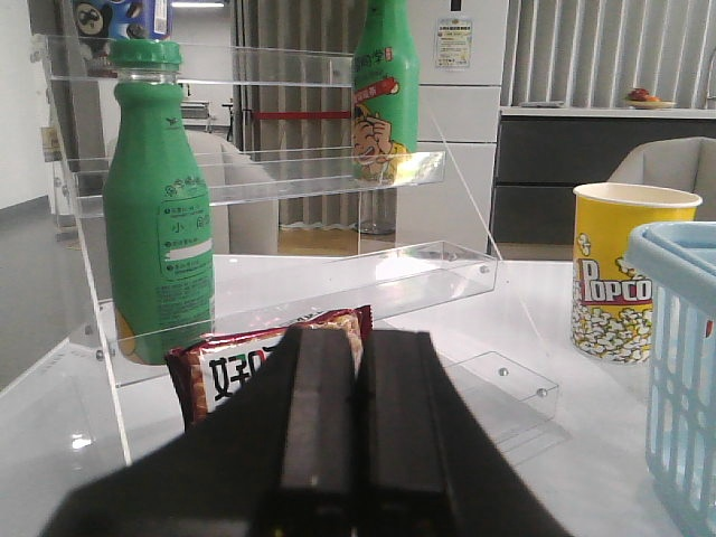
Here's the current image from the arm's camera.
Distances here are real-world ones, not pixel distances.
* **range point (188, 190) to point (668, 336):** 12.8 inches
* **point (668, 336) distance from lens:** 14.3 inches
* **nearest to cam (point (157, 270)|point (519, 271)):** Point (157, 270)
